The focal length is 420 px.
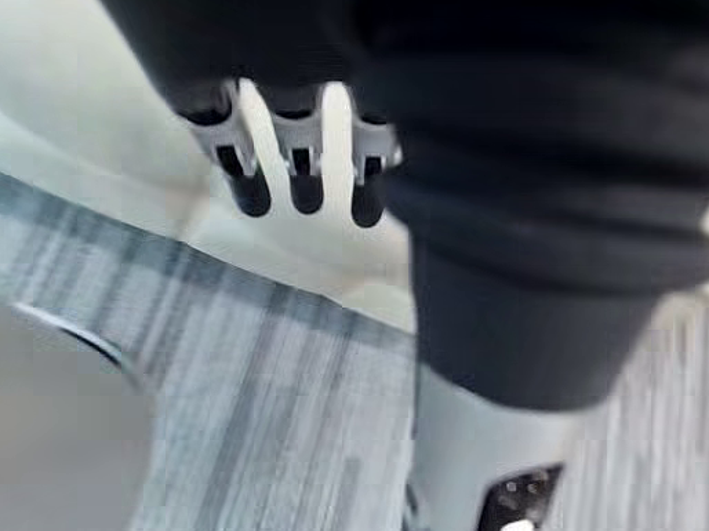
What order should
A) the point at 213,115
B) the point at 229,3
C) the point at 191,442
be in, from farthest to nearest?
1. the point at 191,442
2. the point at 213,115
3. the point at 229,3

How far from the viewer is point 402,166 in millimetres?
61

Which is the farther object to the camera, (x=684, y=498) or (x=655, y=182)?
(x=684, y=498)

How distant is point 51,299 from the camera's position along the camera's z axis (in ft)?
1.629

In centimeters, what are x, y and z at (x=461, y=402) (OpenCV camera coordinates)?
(1.7, 2.1, 6.4)

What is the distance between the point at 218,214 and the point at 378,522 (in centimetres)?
51.6

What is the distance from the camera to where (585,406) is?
6.3cm

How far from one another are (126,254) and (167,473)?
0.935 feet

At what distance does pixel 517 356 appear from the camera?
0.190 feet

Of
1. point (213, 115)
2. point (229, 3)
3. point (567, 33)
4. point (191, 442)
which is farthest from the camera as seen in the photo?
point (191, 442)

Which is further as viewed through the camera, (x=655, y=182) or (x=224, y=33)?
(x=224, y=33)

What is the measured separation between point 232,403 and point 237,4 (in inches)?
22.22

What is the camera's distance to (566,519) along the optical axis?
77.5cm

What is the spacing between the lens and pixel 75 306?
0.506 m

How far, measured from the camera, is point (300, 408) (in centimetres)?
59.9

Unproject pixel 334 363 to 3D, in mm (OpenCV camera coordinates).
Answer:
(-32, 153, 638)

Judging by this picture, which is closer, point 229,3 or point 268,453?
point 229,3

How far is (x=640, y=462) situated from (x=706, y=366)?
37.7 cm

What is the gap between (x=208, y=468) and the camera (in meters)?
0.528

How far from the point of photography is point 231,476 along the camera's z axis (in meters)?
0.538

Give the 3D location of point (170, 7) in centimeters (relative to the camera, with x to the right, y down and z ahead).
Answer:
(-2.9, -4.0, 6.9)

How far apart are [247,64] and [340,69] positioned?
19 mm

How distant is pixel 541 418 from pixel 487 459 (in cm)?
1.2
